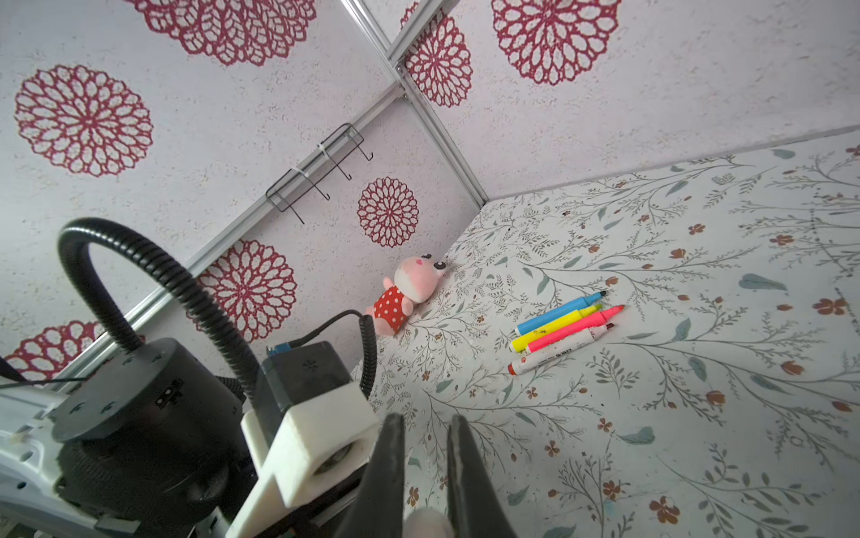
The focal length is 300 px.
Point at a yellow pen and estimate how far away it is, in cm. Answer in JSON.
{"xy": [521, 342], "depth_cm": 40.0}
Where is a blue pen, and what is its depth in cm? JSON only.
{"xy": [580, 303], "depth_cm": 38.2}
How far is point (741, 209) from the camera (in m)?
0.343
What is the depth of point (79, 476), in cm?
13.7
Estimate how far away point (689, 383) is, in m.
0.263
